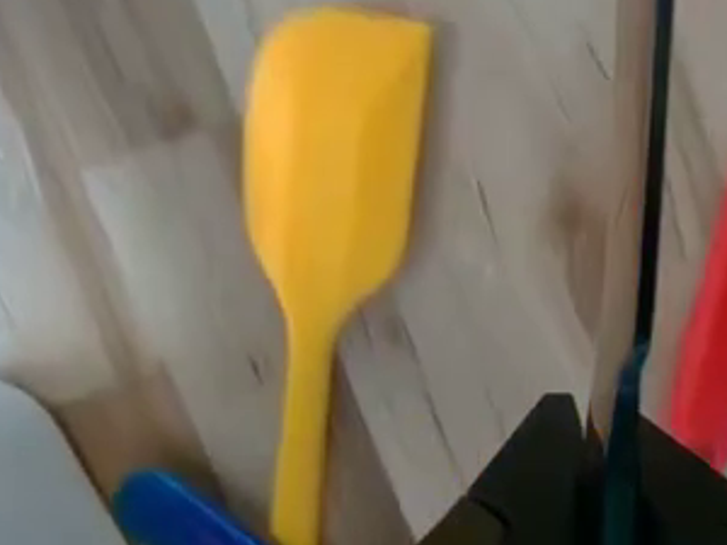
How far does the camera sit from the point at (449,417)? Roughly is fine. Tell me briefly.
I'd say 18 centimetres.
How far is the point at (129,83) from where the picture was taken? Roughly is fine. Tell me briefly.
19 centimetres.
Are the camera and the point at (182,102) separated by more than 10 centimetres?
yes
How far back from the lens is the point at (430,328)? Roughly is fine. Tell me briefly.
The depth is 18 centimetres.
